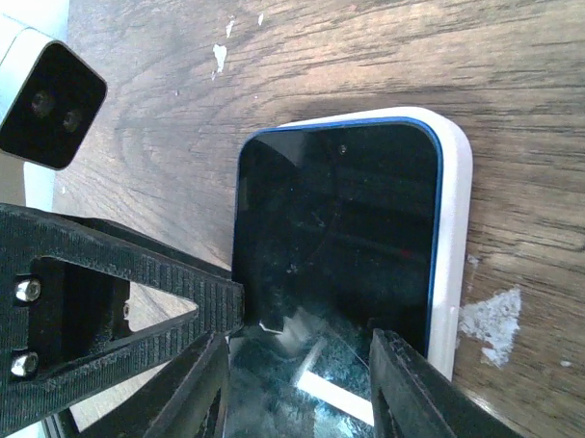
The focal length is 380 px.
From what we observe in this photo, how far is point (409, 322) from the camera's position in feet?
0.301

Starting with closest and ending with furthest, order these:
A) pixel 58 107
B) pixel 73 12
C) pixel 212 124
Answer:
pixel 58 107, pixel 212 124, pixel 73 12

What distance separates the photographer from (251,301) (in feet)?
0.430

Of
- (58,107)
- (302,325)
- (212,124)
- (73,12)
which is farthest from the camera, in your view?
(73,12)

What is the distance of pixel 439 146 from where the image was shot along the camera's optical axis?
0.288 feet

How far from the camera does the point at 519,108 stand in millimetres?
87

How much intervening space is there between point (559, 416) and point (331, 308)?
57 millimetres

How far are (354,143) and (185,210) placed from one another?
0.421 ft

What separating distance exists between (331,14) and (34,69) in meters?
0.103

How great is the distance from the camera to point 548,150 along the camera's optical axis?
0.272 ft

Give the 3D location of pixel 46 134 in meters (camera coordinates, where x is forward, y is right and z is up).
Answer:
(0.142, -0.094, 0.032)

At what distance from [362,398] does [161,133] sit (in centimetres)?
19.3

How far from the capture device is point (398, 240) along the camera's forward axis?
94mm

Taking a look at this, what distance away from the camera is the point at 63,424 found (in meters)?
0.400

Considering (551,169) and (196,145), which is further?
(196,145)

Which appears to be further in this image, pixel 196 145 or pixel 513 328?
pixel 196 145

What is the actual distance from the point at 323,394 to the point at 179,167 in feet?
0.493

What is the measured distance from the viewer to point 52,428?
42.8cm

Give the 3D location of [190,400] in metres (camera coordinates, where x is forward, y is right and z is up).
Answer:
(0.070, -0.019, -0.034)

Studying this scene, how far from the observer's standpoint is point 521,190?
8.7cm

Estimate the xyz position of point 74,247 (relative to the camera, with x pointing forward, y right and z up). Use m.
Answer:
(0.113, -0.066, -0.009)

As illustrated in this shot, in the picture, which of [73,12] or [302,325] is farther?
[73,12]
